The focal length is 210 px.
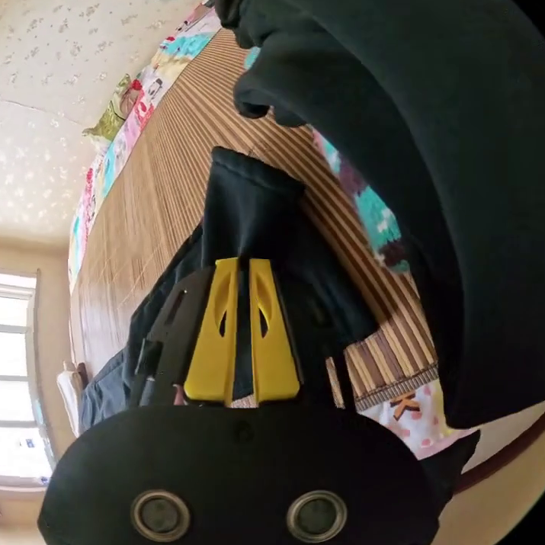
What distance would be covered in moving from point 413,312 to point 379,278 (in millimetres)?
40

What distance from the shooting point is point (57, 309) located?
124.9 centimetres

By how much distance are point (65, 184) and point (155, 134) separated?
139.3cm

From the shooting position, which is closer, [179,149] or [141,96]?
[179,149]

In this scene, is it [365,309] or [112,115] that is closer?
[365,309]

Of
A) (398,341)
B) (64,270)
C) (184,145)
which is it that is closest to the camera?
(398,341)

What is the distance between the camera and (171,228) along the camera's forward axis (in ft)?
1.14

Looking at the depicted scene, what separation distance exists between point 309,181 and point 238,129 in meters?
0.17

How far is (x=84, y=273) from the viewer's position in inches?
30.92

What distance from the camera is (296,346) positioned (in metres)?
0.07

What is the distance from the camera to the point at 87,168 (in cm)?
105.2

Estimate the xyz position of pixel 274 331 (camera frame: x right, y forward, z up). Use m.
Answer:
(0.001, 0.080, -0.022)

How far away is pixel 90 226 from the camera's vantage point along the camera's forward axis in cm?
79.9

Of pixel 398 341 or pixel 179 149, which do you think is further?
pixel 179 149

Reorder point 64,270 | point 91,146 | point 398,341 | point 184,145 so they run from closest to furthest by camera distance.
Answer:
point 398,341 < point 184,145 < point 91,146 < point 64,270

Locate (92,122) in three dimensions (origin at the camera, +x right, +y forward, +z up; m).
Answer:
(-1.116, 0.825, 0.980)

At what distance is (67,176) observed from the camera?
39.18 inches

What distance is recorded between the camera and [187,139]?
0.36m

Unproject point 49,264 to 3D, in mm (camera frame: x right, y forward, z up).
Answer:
(-2132, 1317, 56)

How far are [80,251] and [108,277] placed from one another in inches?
29.04

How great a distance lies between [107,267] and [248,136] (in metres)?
0.60

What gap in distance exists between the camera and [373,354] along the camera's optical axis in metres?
0.17

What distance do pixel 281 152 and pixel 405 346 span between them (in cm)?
24.1
